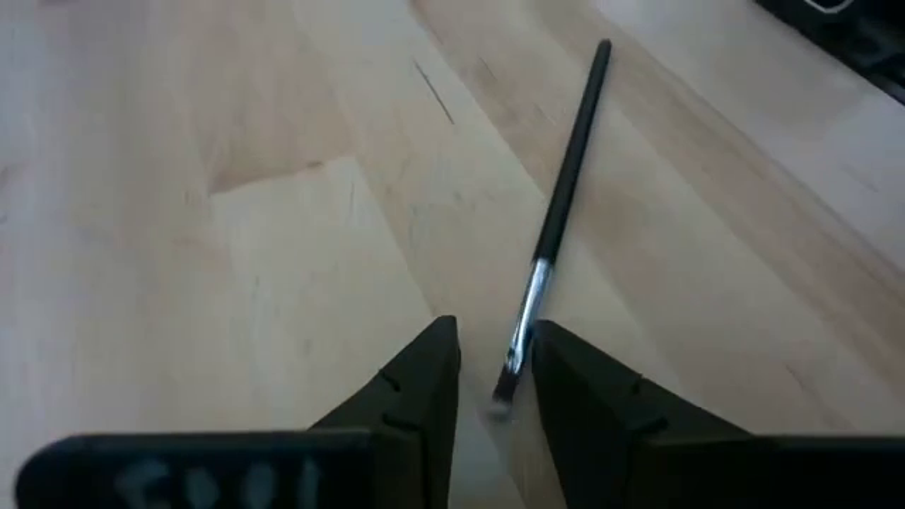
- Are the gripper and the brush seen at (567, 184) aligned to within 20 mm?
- No.
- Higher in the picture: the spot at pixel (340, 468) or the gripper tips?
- The gripper tips.
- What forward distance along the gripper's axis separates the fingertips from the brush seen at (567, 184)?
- 2.3 cm.
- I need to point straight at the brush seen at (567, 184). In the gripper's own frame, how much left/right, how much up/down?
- Right 1.9 cm; up 3.3 cm.
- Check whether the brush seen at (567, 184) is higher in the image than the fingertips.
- Yes.
